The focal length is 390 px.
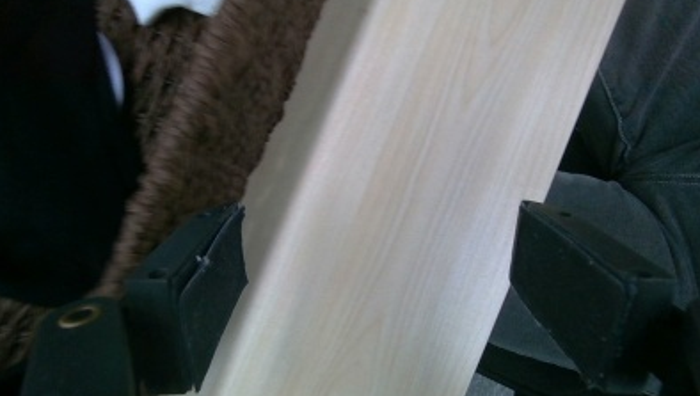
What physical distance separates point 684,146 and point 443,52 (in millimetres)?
308

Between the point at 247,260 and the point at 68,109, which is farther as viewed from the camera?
the point at 247,260

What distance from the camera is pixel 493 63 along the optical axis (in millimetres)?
240

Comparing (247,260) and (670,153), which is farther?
(670,153)

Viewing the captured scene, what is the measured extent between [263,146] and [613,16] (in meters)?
0.237

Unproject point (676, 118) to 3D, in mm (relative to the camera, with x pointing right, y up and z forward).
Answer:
(314, 77, 377)

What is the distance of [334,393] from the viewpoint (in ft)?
0.752

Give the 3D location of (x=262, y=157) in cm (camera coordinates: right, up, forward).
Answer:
(-5.1, 2.3, 22.1)

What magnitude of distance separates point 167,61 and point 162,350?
190 mm

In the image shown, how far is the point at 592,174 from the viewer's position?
0.460 meters

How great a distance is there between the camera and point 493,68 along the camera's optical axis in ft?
0.788

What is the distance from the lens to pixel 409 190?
0.234 m

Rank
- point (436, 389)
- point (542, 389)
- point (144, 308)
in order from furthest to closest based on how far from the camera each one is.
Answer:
point (542, 389) > point (436, 389) > point (144, 308)

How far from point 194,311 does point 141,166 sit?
6.62 inches

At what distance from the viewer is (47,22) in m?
0.175

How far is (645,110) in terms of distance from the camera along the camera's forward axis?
1.272ft

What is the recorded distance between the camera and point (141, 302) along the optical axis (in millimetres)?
63
